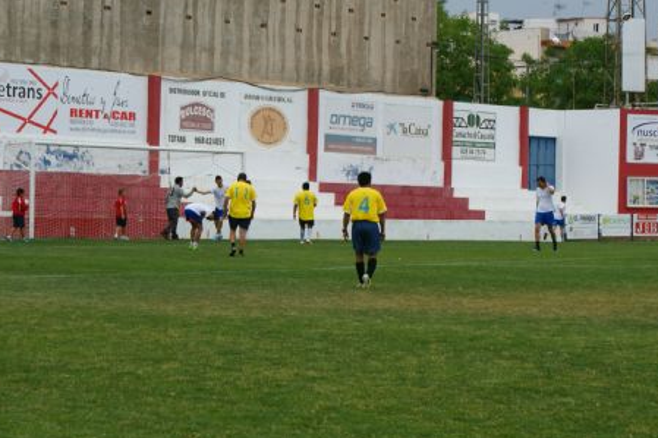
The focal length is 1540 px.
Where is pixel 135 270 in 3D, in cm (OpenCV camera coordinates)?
(-349, 93, 2765)

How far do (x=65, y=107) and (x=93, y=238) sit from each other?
9.17 meters

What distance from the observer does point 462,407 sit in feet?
37.0

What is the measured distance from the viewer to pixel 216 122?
193 feet

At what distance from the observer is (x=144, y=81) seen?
56.4m

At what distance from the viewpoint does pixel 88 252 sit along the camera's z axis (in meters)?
35.5

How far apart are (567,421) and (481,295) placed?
37.2ft

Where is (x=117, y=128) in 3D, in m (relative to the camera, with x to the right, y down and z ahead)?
(-7.65, -3.29, 55.45)

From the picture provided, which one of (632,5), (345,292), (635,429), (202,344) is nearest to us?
(635,429)

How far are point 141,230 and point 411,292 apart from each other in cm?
2699

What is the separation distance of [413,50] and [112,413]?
6372 cm

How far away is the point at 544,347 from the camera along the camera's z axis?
49.1 feet

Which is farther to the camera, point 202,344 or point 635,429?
point 202,344

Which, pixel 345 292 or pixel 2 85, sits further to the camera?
pixel 2 85

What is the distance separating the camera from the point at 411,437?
33.1 feet

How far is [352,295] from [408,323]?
14.5 feet

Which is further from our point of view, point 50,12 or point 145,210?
point 50,12

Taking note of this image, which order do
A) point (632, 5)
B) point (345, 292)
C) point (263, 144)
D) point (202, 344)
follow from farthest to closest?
point (632, 5)
point (263, 144)
point (345, 292)
point (202, 344)

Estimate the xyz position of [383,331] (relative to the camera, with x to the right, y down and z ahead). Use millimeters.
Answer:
(569, 1185, 16176)

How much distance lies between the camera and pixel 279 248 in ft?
135

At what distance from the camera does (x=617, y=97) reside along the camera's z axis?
76.6 metres

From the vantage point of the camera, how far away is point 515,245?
4956 cm

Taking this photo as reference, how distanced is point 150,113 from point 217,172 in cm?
380
